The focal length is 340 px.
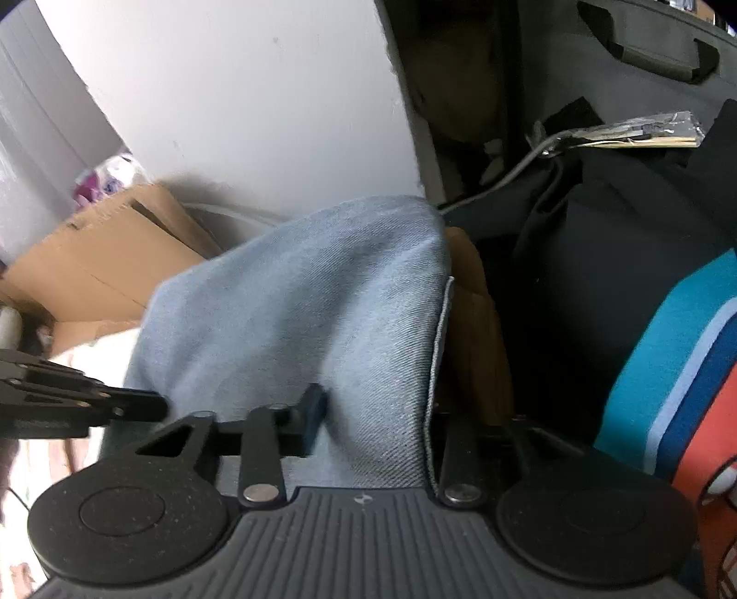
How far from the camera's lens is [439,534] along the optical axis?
4.9 centimetres

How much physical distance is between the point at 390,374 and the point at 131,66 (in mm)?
282

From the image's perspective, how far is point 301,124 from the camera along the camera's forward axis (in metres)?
0.23

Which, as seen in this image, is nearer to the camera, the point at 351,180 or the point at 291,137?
the point at 291,137

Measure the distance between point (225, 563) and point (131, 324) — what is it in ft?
1.81

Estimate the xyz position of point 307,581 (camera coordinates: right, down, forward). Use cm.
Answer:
(-0.8, 3.8, 3.8)

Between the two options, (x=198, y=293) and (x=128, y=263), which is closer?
(x=198, y=293)

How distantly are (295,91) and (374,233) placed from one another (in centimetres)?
13.9

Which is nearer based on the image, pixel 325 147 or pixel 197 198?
pixel 325 147

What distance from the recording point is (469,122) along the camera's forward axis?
0.43m

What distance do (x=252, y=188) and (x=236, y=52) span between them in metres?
0.13

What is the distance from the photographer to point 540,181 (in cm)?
24.9

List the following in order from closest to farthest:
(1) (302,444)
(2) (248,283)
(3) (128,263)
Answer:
1. (1) (302,444)
2. (2) (248,283)
3. (3) (128,263)

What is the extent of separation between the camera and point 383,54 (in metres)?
0.18

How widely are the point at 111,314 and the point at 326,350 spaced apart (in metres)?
0.51

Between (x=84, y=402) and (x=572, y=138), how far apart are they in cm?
49.0

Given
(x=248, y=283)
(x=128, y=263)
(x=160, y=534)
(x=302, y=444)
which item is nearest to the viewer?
(x=160, y=534)

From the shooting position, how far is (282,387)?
0.15m

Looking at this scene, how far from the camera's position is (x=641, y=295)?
16.2 centimetres

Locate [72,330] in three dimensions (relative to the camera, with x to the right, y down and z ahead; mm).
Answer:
(-652, 33, 562)

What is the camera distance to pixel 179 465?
2.38 inches

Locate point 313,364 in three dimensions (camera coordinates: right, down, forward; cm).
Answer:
(-2.2, 2.1, 14.8)

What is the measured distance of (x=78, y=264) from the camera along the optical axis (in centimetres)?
33.2
